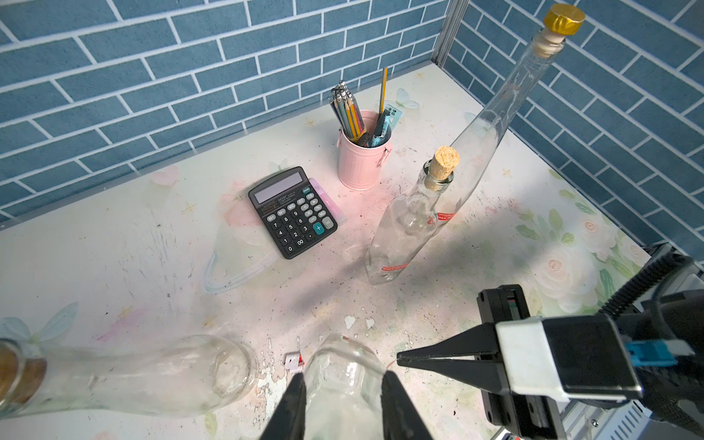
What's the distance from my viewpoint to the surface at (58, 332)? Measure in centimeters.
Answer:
38.1
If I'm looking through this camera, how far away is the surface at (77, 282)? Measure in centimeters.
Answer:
41.4
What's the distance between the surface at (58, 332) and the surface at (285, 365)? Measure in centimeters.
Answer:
35.8
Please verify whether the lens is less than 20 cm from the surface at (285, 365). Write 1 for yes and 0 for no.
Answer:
0
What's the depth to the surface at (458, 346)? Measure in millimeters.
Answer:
197
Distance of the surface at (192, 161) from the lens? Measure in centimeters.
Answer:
52.9
